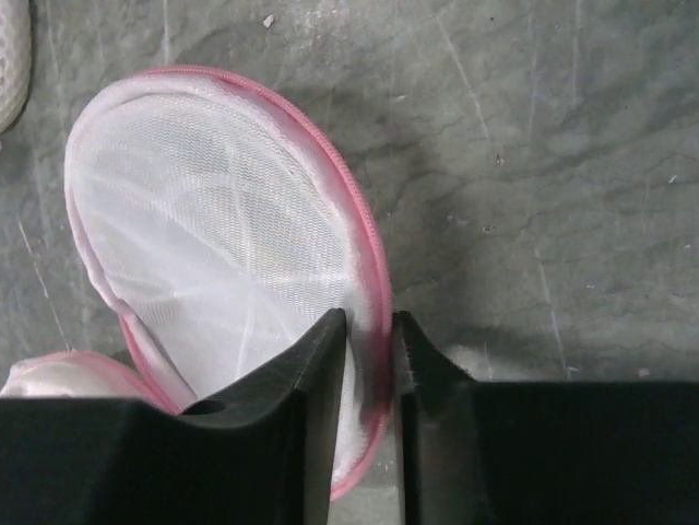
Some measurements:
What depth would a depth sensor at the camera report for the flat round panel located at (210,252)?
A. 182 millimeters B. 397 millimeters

A

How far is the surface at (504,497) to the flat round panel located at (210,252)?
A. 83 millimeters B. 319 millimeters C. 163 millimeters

C

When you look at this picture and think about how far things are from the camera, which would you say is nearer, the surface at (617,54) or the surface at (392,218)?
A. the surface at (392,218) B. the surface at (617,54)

B

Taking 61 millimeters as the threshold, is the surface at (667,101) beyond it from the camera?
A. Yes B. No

A

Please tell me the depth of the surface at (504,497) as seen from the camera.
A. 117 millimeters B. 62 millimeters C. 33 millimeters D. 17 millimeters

C

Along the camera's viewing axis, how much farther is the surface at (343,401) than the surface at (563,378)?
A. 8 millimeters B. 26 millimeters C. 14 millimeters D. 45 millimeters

B

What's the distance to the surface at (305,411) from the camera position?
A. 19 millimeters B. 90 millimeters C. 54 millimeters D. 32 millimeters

B

